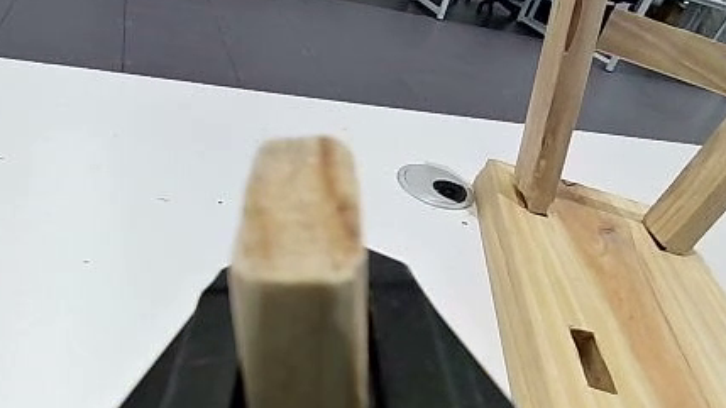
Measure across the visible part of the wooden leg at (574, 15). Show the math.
Real size ≈ 2.9 cm
Edge pixels: (552, 10), (600, 21)
Apparent size = √((600 - 552)² + (21 - 10)²) = 49 px
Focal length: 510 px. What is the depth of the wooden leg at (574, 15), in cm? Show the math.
Depth = focal length · real size / apparent size = 510 · 2.9 / 49 = 30.2 cm
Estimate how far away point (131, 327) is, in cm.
21.9
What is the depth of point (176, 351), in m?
0.07
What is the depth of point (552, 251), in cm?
32.0
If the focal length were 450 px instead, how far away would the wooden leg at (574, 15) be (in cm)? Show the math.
Depth = focal length · real size / apparent size = 450 · 2.9 / 49 = 26.6 cm
